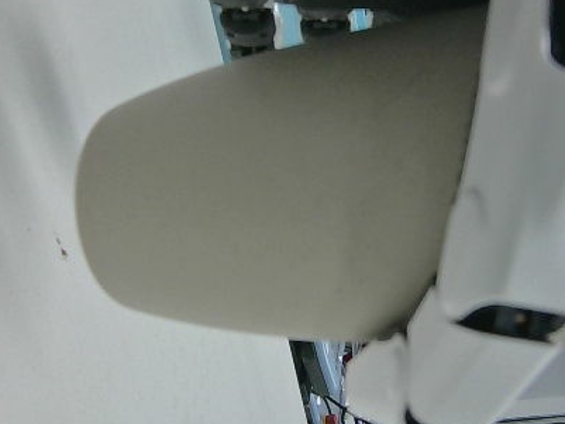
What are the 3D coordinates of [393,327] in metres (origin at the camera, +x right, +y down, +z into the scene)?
(0.019, 0.019, 0.109)

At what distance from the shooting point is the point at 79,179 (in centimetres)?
13.5

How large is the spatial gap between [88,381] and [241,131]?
223 mm

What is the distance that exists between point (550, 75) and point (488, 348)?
0.125 feet

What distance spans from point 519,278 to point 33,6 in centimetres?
27.1

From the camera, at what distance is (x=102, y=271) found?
0.441 ft

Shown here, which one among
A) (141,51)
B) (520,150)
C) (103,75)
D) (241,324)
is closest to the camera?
(520,150)

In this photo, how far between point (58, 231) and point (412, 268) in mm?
225

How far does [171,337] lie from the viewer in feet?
1.302

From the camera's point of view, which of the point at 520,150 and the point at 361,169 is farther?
the point at 361,169

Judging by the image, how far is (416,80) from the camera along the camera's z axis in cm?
10.0

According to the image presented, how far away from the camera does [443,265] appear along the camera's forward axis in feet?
0.304

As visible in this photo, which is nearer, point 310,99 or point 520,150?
point 520,150

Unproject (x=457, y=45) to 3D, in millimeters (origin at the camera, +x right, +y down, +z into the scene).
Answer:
(27, -26, 98)

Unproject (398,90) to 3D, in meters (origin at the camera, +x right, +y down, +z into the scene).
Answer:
(0.018, -0.019, 0.101)

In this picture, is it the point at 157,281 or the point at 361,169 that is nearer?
the point at 361,169

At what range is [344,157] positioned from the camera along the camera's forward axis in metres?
0.104

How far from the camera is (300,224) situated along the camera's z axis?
4.23 inches

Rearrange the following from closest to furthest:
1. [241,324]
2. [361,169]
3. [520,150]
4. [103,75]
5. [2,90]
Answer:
[520,150]
[361,169]
[241,324]
[2,90]
[103,75]

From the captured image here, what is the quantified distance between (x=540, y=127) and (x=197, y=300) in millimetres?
73

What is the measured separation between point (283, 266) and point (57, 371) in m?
0.202

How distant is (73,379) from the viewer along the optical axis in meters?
0.293

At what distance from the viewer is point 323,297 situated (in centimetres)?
11.0
